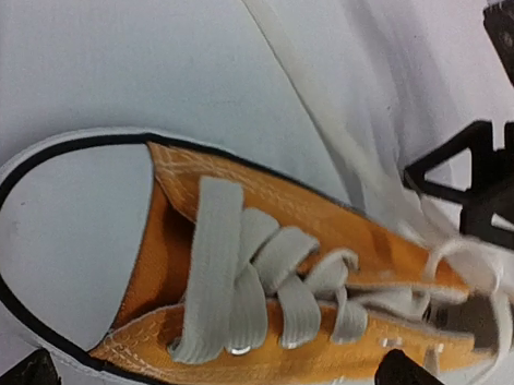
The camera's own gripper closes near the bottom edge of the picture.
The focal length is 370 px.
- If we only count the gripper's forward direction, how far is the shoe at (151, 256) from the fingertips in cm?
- 5.0 cm
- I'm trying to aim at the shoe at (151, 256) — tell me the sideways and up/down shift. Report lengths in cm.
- 2.7 cm left and 0.3 cm up
